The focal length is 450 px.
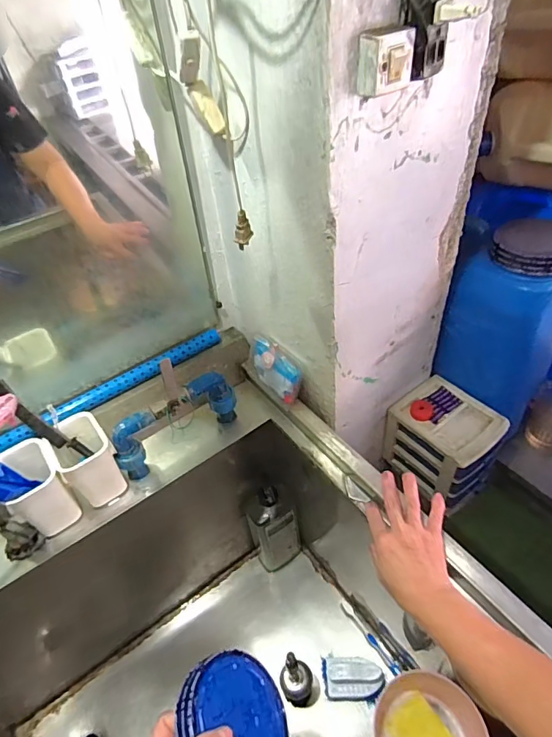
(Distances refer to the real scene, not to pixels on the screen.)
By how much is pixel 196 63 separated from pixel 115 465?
19.98 inches

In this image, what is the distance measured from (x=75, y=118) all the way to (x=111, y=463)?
2187mm

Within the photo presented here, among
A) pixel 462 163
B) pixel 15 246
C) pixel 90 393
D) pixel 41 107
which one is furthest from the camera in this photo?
pixel 41 107

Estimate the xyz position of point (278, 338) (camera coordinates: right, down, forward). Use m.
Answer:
(0.004, -0.050, 0.743)

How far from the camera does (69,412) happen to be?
0.666 m

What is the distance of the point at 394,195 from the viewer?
529mm

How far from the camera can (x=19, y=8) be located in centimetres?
188.7

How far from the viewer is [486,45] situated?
0.485 meters

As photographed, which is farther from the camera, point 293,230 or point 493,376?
point 493,376

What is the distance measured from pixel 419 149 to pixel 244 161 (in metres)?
0.209

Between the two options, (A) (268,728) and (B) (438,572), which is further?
(B) (438,572)

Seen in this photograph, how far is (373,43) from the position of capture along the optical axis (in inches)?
15.21

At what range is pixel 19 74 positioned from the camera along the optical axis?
79.89 inches

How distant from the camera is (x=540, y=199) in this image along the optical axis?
81.9 centimetres

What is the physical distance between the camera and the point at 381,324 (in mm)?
664

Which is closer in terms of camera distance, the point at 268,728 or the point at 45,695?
the point at 268,728

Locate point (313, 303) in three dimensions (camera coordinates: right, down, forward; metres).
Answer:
(0.049, -0.085, 0.595)

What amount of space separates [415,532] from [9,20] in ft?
8.226

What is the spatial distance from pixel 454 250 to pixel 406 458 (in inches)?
15.33

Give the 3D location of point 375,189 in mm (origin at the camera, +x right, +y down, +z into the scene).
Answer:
(111, -199, 503)

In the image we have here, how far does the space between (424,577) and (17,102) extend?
1.258 meters

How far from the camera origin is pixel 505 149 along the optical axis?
730 millimetres

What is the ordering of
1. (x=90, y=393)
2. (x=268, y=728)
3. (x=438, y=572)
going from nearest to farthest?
(x=268, y=728), (x=438, y=572), (x=90, y=393)
